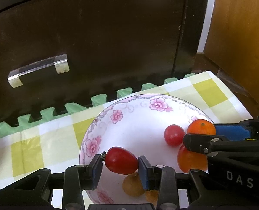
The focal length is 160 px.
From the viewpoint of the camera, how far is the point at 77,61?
22.4cm

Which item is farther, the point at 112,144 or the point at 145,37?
the point at 145,37

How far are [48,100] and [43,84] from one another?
33 millimetres

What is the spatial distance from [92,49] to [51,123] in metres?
0.133

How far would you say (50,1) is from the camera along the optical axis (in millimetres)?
150

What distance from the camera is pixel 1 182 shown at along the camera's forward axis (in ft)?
0.534

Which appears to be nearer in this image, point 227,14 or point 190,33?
point 190,33

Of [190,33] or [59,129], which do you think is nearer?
[59,129]

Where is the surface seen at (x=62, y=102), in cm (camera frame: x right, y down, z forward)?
(-11.5, -0.7, 26.1)

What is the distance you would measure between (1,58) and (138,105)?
211mm

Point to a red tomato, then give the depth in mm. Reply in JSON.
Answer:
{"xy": [121, 163], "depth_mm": 138}

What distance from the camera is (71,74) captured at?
235 millimetres

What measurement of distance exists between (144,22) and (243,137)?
0.197 m

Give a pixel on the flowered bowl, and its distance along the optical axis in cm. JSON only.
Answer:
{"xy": [122, 114], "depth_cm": 22.7}

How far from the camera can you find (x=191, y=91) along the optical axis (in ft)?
0.938

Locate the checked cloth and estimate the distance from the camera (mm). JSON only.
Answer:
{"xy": [204, 93], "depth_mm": 286}

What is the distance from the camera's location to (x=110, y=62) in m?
0.246

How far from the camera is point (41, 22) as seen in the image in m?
0.164

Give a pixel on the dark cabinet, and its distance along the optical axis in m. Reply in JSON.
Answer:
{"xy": [83, 41], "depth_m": 0.206}

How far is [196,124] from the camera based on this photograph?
0.163m

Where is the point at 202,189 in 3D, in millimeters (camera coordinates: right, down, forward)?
(37, 42, 68)
